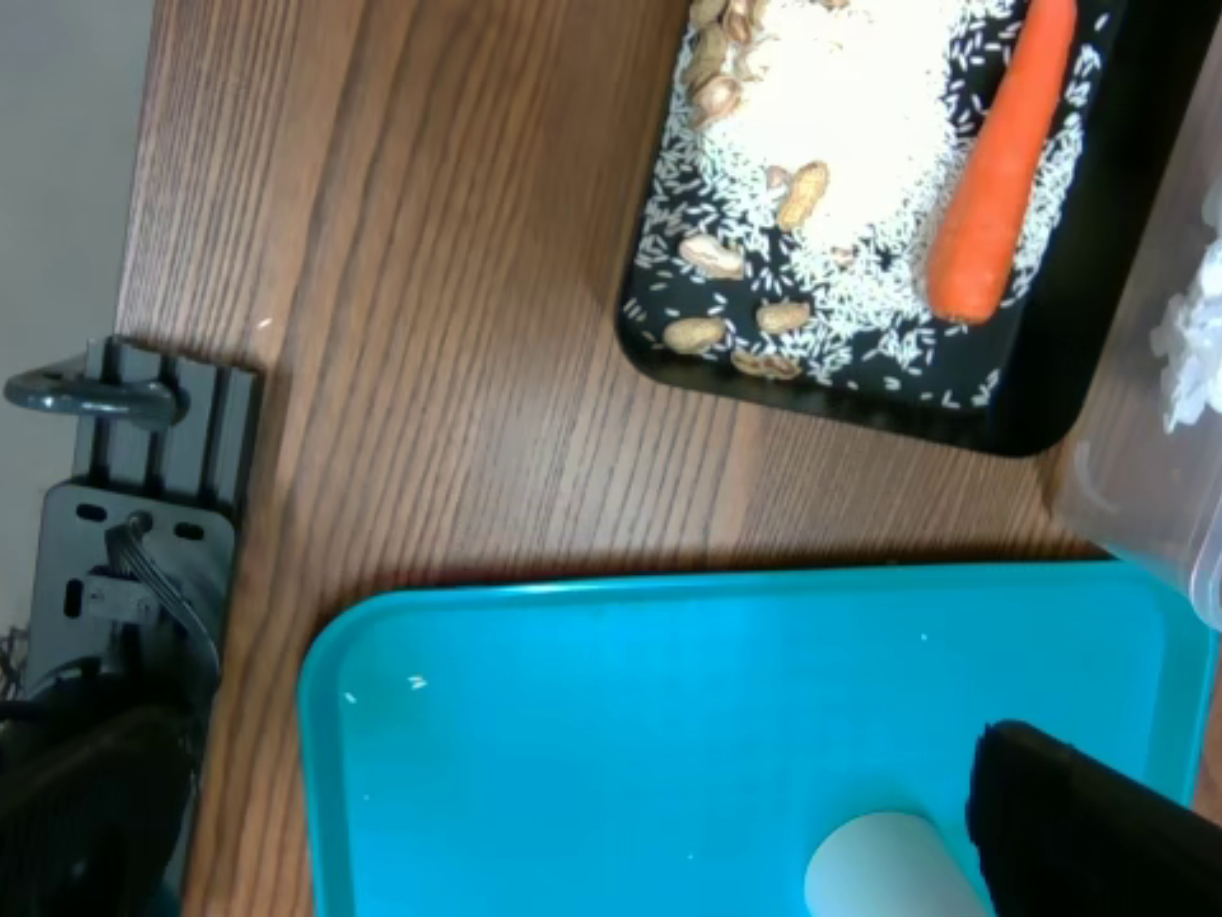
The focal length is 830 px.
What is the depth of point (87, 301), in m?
1.064
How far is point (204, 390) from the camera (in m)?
0.305
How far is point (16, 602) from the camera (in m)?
1.144
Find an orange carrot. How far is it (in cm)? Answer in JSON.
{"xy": [971, 258], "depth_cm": 31.2}
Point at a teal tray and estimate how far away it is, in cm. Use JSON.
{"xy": [596, 747], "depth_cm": 37.5}
